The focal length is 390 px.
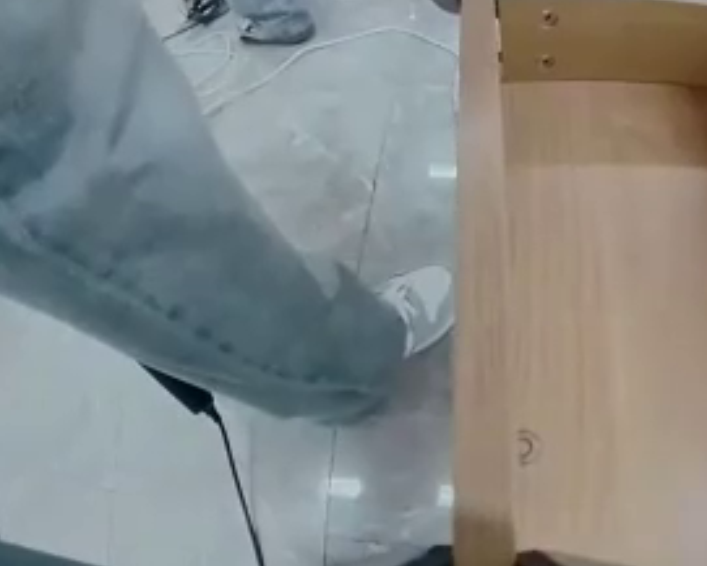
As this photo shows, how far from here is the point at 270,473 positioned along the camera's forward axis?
56.2 centimetres

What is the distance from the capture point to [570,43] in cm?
19.4

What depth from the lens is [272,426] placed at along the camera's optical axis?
23.16 inches

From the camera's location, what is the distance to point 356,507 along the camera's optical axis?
0.49 metres

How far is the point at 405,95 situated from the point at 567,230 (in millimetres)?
704

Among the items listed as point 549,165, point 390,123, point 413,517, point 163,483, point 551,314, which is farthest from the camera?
point 390,123

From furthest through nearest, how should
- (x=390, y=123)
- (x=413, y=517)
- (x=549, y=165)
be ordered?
(x=390, y=123) → (x=413, y=517) → (x=549, y=165)

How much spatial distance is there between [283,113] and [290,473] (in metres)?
0.71

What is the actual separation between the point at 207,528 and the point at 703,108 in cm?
76.8

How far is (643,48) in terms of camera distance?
17.8 centimetres

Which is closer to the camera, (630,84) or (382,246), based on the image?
(630,84)

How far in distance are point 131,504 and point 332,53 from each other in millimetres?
1013

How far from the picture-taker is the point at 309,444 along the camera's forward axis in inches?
21.92

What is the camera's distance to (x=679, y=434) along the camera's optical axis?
117mm

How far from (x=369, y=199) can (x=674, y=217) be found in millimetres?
563

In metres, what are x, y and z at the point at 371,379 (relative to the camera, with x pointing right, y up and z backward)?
(0.019, -0.113, -0.462)

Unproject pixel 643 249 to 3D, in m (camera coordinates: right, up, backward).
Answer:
(0.137, 0.022, -0.158)

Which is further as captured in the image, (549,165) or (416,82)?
(416,82)

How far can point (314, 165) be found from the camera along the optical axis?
77.0 cm

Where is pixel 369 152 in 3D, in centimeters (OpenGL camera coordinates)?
(2.3, 24.1, -74.2)

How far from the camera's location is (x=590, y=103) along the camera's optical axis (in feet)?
0.66

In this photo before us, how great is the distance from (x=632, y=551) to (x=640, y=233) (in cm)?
15.1

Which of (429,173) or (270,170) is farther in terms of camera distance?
(270,170)
